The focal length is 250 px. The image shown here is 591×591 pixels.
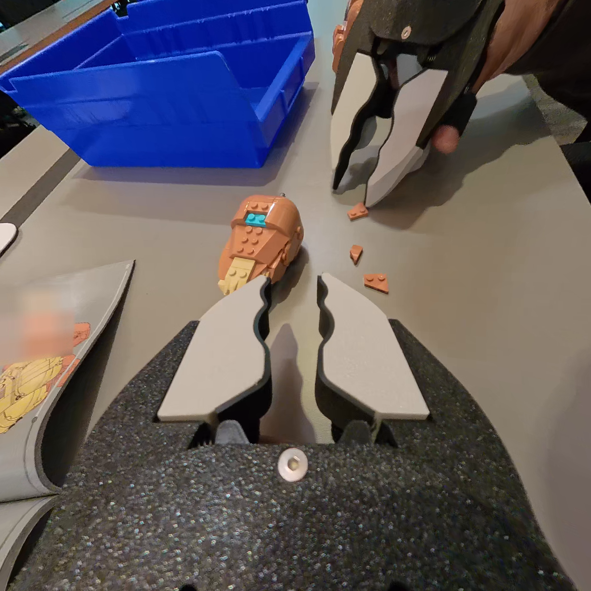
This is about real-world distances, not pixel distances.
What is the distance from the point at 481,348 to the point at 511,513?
124mm

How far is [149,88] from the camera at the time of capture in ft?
0.718

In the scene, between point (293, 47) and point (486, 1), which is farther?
point (293, 47)

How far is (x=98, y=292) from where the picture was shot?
0.222 metres

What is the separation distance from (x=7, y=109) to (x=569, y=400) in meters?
2.201

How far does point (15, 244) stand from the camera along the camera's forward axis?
0.287 metres

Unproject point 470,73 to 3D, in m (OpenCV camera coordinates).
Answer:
(0.103, -0.131, 0.146)

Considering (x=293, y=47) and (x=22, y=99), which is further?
(x=293, y=47)

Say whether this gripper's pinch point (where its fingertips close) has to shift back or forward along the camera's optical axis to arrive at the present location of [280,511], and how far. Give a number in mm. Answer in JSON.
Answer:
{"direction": "back", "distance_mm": 101}

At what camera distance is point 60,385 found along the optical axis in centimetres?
15.5

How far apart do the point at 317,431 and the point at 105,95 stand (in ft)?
1.132

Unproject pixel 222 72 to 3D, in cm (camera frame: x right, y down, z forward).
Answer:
(-5.7, -17.2, 19.2)

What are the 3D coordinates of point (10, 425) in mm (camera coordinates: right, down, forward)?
(-166, 76, 144)

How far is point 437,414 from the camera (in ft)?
0.206

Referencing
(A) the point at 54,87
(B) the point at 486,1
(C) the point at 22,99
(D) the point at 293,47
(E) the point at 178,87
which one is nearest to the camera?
(B) the point at 486,1

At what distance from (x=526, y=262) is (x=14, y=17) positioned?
330.9 cm

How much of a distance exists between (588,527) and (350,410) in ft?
0.444

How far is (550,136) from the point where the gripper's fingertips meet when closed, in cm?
27.6

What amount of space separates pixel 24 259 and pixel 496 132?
19.78 inches

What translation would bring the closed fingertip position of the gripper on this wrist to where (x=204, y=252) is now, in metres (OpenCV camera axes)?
(-0.083, -0.030, 0.084)

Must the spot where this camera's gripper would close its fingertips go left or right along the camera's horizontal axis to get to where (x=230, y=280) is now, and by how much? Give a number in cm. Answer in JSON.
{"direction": "left", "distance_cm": 4.2}

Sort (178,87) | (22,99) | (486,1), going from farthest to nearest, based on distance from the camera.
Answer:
(22,99), (178,87), (486,1)

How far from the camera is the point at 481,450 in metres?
0.056

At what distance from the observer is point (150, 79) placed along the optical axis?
8.32 inches

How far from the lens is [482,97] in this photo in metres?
0.268

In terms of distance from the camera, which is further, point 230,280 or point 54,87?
point 54,87

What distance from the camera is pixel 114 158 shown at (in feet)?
1.045
